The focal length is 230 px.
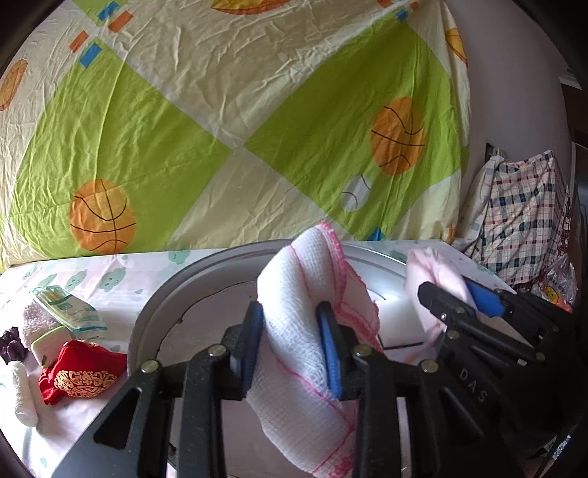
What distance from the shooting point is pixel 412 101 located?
1.028 feet

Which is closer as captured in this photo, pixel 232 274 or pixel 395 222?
pixel 232 274

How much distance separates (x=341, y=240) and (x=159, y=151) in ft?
1.175

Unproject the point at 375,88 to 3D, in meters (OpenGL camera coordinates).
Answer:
(0.159, 0.293, -0.302)

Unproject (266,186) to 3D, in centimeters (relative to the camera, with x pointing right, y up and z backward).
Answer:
(-3.4, 10.7, -35.8)

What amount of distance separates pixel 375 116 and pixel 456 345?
393 mm

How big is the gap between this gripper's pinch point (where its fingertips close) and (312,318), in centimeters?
3.9

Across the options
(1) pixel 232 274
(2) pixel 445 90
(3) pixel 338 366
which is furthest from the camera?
(2) pixel 445 90

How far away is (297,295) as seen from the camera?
0.332 ft

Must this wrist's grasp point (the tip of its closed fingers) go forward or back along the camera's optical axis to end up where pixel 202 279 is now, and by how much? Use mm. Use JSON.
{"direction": "forward", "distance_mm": 95}

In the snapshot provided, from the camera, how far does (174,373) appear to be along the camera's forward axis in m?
0.066

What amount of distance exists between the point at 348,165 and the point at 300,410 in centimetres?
37.8

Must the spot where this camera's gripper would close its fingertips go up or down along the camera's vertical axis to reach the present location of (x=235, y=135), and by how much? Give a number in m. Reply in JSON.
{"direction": "up", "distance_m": 0.203}

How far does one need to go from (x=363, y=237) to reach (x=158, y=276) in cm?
38.3

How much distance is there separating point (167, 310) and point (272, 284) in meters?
0.130

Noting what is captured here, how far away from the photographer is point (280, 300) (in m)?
0.098

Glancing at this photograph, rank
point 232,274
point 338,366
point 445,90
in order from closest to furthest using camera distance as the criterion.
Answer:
1. point 338,366
2. point 232,274
3. point 445,90

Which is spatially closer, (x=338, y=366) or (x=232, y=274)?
(x=338, y=366)

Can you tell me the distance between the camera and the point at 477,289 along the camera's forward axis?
11.9 centimetres

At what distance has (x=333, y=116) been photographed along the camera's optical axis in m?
0.320

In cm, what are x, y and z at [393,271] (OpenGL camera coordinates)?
(12.1, -2.3, -23.6)

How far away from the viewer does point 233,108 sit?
266 mm

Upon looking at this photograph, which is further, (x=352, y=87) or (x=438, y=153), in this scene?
(x=438, y=153)

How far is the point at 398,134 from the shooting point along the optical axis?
0.344 m

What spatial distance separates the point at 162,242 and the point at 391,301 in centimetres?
37.0

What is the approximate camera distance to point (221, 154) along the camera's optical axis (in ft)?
0.987

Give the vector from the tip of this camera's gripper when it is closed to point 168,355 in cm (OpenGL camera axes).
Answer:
(-10.0, -5.3, -2.6)
